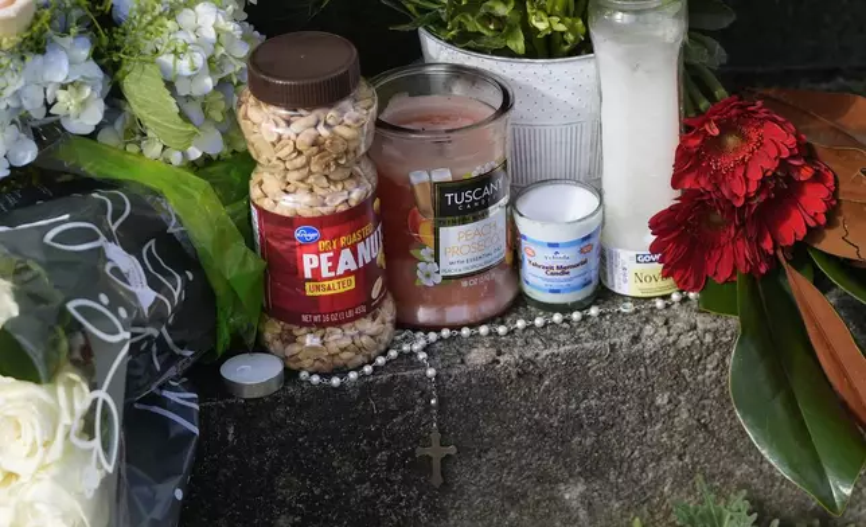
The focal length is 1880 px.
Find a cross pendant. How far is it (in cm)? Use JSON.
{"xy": [436, 456], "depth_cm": 100.2}
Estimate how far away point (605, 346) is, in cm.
100.4
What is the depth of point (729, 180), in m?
0.966
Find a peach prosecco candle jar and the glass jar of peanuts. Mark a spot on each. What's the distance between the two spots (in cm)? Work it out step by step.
Peach prosecco candle jar: at (445, 194), depth ≈ 96.9 cm
Glass jar of peanuts: at (315, 202), depth ≈ 93.3 cm
Offset across the image ≈ 6.5 cm
Depth offset = 96.9 − 93.3 = 3.6 cm
Distance = √(offset across the image² + depth offset²) = √(6.5² + 3.6²) = 7.4 cm
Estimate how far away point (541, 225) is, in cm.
98.6
